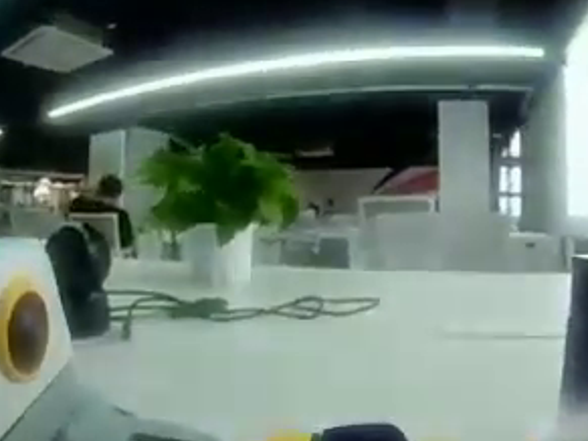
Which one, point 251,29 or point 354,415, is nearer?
point 354,415

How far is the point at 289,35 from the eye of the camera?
3.749 m

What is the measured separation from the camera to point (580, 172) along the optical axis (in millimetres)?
3079

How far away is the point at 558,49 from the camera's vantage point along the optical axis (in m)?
3.382

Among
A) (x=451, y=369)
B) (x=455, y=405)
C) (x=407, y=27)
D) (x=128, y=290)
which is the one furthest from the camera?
(x=407, y=27)

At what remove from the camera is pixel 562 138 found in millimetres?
3515

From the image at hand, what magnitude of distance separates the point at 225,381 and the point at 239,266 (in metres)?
0.571

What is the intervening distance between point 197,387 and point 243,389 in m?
0.043

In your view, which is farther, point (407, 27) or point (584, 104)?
point (407, 27)

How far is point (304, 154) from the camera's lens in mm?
5241

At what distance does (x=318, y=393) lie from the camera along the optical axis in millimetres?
342

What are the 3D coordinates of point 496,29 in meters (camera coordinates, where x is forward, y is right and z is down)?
(3.277, 1.730, -1.759)

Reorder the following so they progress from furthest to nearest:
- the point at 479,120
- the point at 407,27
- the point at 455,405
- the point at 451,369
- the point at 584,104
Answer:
the point at 479,120
the point at 407,27
the point at 584,104
the point at 451,369
the point at 455,405

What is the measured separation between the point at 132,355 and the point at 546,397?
0.409 meters

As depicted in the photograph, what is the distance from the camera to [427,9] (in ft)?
10.271

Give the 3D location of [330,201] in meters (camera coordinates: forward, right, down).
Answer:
(5.178, 0.438, -0.231)

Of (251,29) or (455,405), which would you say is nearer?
(455,405)

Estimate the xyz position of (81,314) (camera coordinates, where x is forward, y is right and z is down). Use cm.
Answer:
(49.3, -27.7, 11.4)

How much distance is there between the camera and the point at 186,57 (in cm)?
411.4

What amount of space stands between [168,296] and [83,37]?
3530 millimetres

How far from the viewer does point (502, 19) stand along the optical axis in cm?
309.2

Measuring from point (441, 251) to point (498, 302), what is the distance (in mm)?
786

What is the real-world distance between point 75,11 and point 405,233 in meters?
3.429
